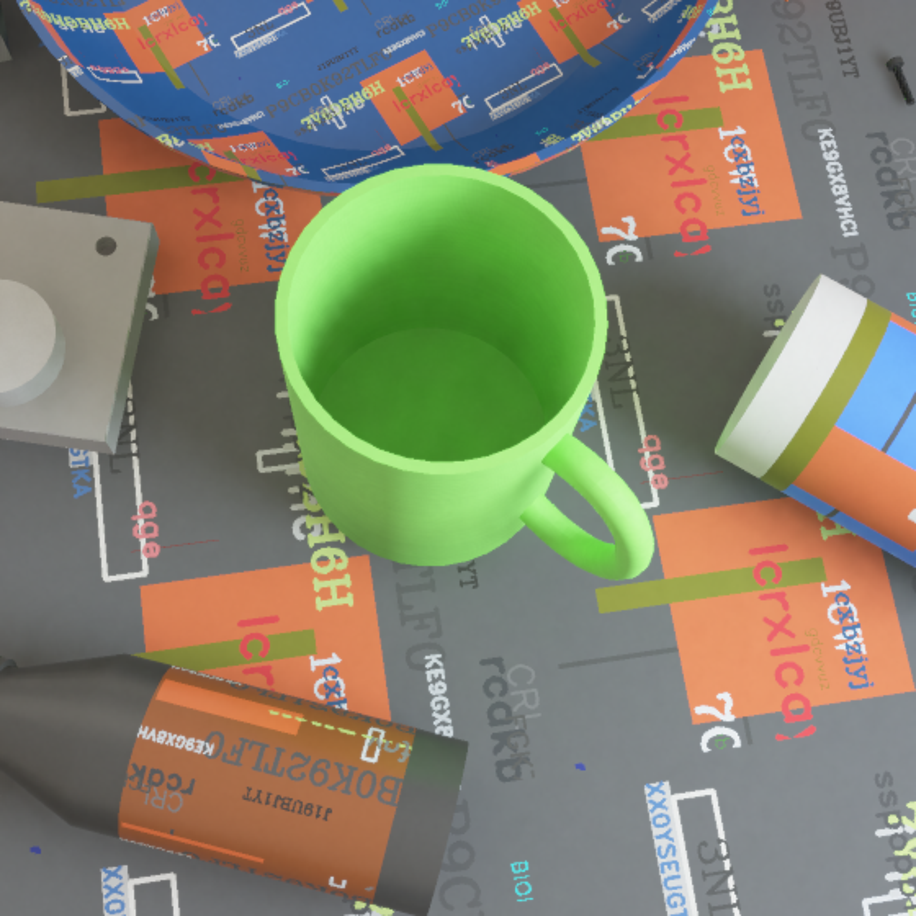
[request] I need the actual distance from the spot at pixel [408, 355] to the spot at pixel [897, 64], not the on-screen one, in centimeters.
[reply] 20 cm
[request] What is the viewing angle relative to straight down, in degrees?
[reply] 16 degrees
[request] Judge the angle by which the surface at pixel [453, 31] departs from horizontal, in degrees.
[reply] 0 degrees
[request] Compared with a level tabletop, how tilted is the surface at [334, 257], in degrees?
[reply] 90 degrees
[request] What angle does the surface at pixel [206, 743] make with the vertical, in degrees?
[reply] 78 degrees
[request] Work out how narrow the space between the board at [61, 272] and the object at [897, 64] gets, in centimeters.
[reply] 26 cm
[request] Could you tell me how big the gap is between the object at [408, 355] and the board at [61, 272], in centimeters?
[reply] 6 cm
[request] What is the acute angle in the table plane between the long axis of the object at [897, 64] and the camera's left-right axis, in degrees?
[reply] 74 degrees
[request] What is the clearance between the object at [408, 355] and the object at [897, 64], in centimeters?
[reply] 17 cm
